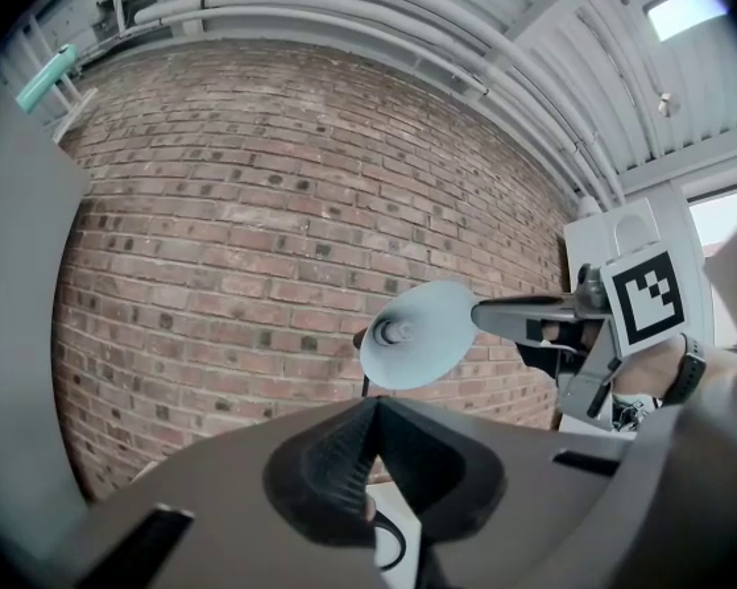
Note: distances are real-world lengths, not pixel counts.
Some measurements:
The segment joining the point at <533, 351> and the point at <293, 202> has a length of 578 mm.
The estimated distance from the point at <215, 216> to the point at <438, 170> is 744 mm.
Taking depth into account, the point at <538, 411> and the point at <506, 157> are 1415 mm apart.
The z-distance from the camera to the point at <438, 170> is 665 mm.
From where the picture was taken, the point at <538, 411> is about 732 mm away.
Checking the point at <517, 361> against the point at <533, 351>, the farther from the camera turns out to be the point at <517, 361>.
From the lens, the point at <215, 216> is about 418 mm away.
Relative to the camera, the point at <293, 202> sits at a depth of 484 mm.
